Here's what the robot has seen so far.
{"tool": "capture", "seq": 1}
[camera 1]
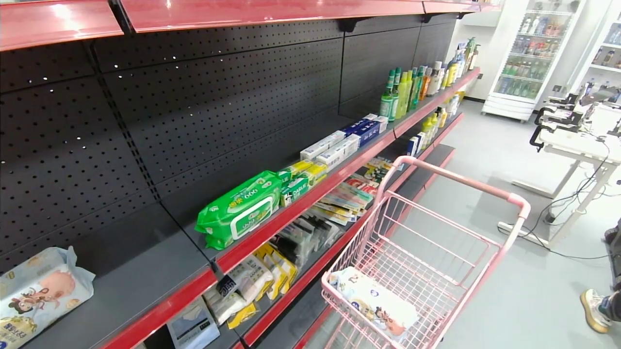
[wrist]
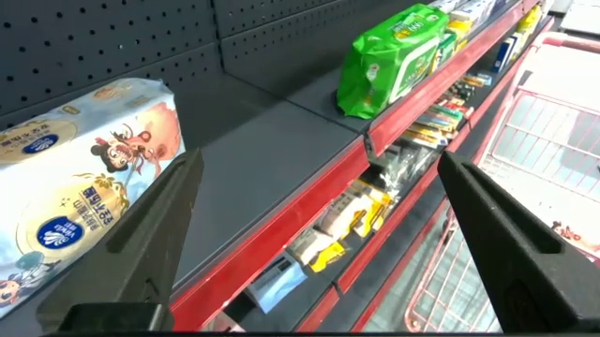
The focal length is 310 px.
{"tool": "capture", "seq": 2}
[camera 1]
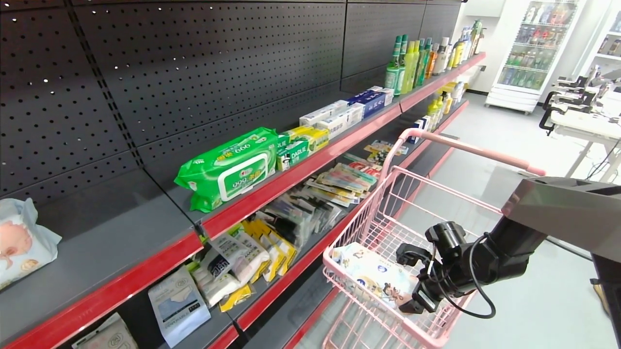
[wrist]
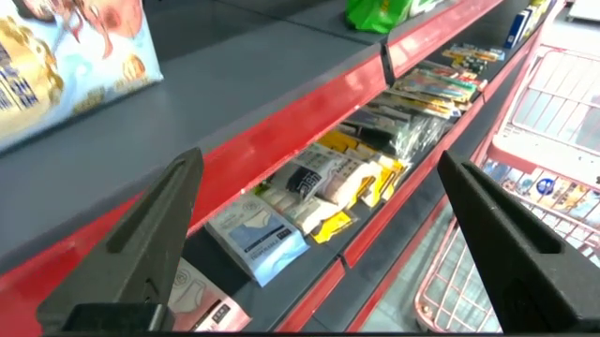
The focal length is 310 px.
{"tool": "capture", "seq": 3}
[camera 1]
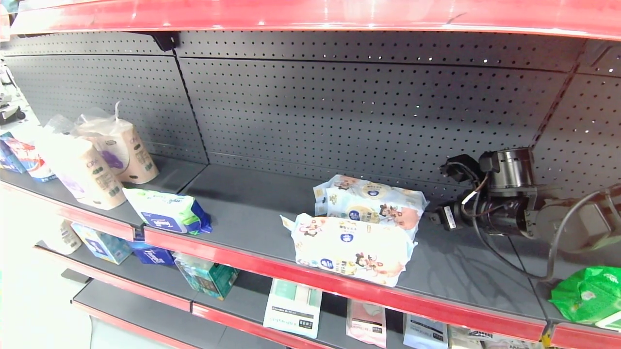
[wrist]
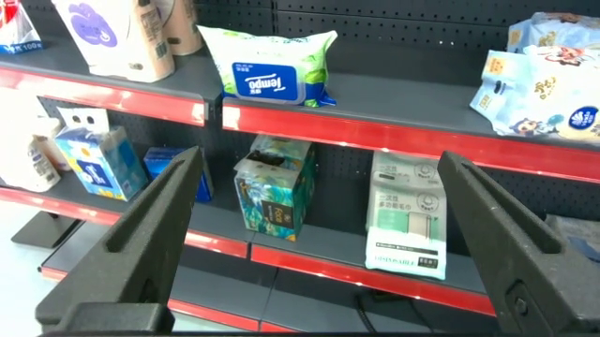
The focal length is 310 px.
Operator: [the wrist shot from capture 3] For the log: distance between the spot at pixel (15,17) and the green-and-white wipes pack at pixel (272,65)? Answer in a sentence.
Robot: I get 21.3 inches.
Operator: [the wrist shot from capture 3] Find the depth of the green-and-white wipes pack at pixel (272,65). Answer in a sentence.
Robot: It's about 16.5 inches away.
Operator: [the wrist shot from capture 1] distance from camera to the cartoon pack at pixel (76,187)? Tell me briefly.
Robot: 9.2 inches from the camera.
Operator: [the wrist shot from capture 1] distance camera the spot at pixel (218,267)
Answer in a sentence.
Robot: I'd estimate 10.7 inches.
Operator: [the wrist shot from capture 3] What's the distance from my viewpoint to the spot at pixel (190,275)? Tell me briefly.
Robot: Depth: 41.0 inches.
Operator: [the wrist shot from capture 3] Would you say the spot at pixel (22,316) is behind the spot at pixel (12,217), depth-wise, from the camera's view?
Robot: No
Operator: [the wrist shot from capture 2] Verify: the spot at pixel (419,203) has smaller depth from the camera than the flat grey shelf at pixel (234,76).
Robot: No
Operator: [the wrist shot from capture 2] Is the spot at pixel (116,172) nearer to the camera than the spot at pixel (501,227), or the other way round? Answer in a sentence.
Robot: It's the spot at pixel (501,227).
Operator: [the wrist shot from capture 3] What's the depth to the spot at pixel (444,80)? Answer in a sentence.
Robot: I'd say 20.7 inches.
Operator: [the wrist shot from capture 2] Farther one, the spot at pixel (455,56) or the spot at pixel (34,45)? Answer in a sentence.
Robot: The spot at pixel (455,56) is the farther one.
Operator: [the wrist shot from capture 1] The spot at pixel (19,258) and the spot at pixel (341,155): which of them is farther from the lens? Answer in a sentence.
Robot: I think the spot at pixel (341,155).
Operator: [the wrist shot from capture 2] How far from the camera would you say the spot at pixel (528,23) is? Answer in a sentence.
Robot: The camera is 52.2 inches from the spot at pixel (528,23).
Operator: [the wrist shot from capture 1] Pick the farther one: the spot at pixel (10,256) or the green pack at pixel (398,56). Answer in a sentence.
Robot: The green pack at pixel (398,56) sits farther back.
